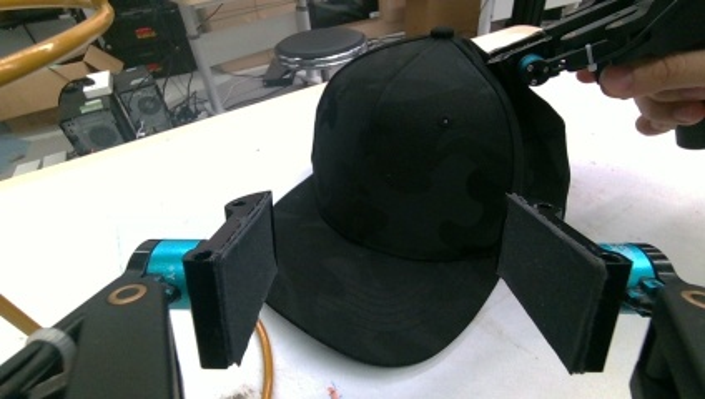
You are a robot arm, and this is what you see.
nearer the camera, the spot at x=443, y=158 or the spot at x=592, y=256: the spot at x=592, y=256
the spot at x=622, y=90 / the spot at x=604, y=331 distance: 19 centimeters
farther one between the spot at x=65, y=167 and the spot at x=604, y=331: the spot at x=65, y=167
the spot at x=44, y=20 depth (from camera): 226 centimeters
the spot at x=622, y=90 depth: 20 centimeters
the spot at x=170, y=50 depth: 237 centimeters
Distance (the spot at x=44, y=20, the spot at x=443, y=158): 306 centimeters
